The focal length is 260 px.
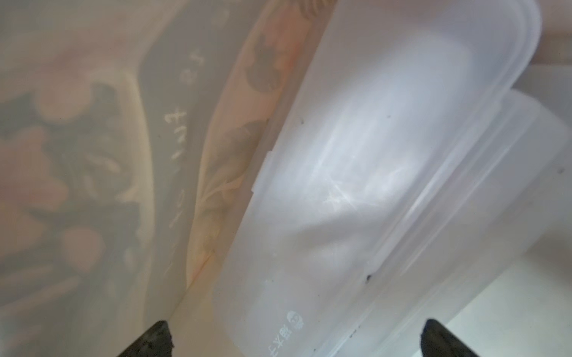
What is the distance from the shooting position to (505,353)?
0.14 m

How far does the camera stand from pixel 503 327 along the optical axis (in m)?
0.14

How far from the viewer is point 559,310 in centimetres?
12.6

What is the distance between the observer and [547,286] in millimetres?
132

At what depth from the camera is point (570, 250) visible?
129 mm

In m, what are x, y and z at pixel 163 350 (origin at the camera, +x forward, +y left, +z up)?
(0.095, 0.046, -0.061)

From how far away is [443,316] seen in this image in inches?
5.94

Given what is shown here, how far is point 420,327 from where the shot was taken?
0.15 m

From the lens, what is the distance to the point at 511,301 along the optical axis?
143mm

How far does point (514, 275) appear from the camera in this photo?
5.71 inches
